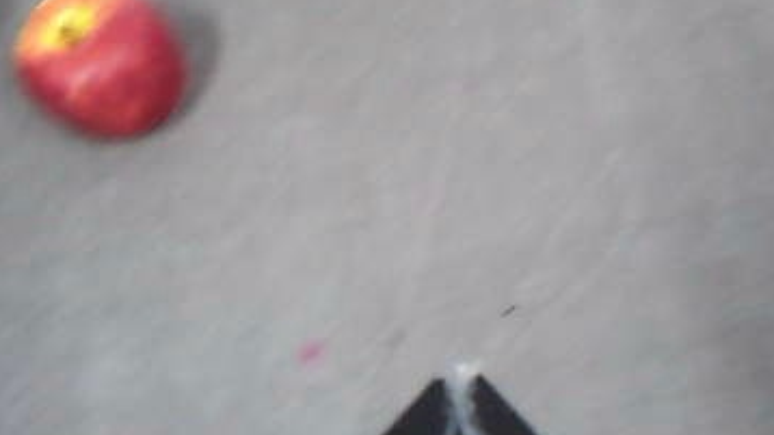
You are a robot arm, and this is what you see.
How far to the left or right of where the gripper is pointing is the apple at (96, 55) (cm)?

16.4 centimetres left

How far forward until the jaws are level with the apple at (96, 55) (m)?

0.322 metres

